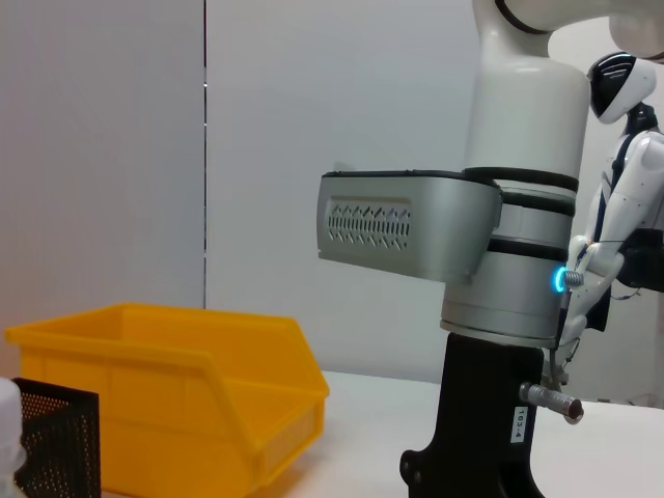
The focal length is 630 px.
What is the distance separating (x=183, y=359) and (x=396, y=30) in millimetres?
544

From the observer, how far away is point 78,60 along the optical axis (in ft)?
2.080

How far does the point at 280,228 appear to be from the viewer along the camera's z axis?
0.865 m

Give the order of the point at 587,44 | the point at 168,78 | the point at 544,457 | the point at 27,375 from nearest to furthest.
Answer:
the point at 27,375
the point at 544,457
the point at 168,78
the point at 587,44

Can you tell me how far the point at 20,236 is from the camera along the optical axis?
575 mm

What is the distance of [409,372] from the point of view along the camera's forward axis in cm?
82.7

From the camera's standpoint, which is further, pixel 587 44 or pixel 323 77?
pixel 587 44

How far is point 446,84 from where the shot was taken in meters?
0.794

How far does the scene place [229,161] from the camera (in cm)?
87.6

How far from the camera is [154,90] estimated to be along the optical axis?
761 millimetres

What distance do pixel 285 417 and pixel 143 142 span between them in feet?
1.359

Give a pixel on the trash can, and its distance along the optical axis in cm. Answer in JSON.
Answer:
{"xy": [156, 394], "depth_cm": 45.1}

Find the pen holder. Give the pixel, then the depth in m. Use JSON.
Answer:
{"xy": [52, 440], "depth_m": 0.345}

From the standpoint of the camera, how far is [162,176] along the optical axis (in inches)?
31.01

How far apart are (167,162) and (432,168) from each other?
335 mm

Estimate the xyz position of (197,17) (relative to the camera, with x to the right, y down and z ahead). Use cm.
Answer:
(-17.0, -31.5, 85.3)

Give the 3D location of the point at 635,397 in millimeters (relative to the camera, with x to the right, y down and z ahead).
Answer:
(1040, 491, 2141)

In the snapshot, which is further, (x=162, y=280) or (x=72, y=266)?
(x=162, y=280)

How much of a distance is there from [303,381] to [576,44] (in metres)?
1.889
